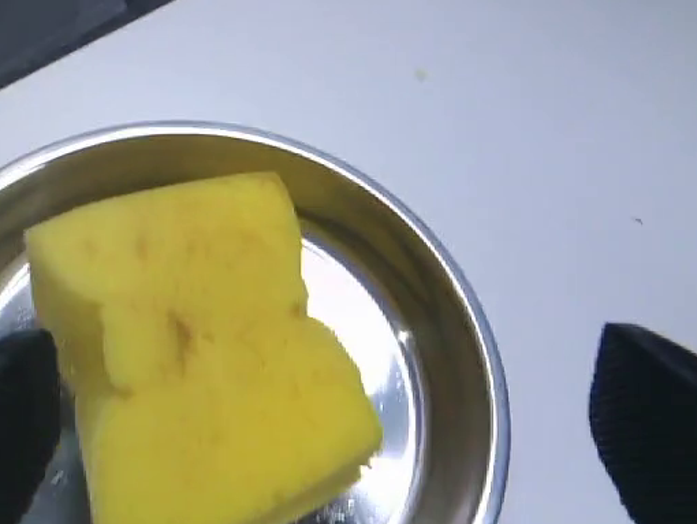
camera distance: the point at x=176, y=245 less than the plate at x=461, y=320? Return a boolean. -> true
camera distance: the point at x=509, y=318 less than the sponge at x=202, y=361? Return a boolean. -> false
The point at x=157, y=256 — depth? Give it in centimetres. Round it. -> 24 centimetres
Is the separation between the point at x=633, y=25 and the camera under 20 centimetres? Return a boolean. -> false
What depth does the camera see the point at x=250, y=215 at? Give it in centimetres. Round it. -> 26 centimetres
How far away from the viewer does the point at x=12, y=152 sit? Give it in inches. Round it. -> 12 inches
